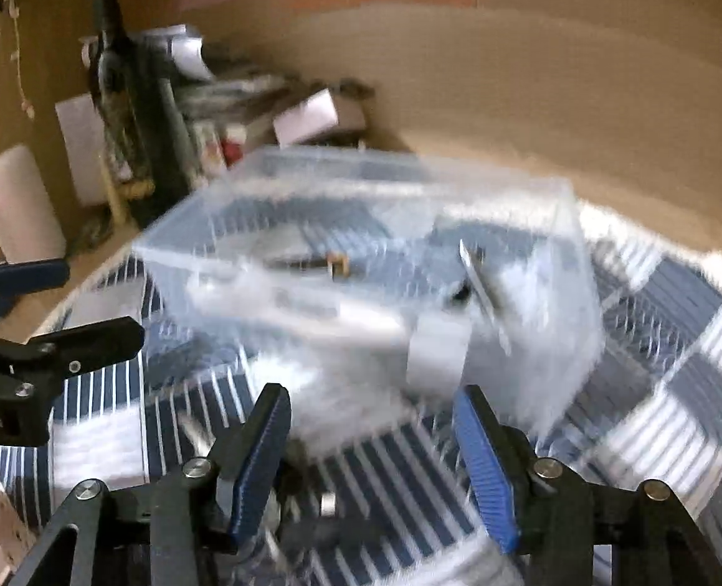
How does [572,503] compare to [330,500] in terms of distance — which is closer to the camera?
[572,503]

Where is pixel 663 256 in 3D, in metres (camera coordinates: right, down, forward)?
(0.261, -0.033, 0.256)

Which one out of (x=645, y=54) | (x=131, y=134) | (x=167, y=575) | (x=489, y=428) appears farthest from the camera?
(x=131, y=134)

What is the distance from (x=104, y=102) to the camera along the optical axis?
276mm

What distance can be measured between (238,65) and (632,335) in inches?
18.39

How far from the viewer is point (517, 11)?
26.1 cm

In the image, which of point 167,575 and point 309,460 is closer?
point 167,575

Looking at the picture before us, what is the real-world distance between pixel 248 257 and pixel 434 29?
281mm

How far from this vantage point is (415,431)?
189mm

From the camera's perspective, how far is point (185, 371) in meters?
0.225

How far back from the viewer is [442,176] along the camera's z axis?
0.280 meters

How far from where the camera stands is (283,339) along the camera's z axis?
21.2cm

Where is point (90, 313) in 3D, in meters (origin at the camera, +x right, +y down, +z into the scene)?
(-0.230, 0.016, 0.269)

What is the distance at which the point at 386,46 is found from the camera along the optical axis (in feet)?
1.107

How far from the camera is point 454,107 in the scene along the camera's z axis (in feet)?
1.154

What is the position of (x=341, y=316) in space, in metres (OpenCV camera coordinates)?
(-0.009, 0.011, 0.179)

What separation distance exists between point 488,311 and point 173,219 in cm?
21.8

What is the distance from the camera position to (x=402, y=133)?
39.4 centimetres

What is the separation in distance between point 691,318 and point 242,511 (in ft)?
1.089

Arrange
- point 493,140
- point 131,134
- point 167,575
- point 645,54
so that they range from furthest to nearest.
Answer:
point 493,140
point 131,134
point 645,54
point 167,575

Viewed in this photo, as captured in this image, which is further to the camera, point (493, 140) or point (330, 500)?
point (493, 140)

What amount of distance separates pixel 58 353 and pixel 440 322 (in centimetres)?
15.1

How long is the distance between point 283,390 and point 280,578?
99 millimetres
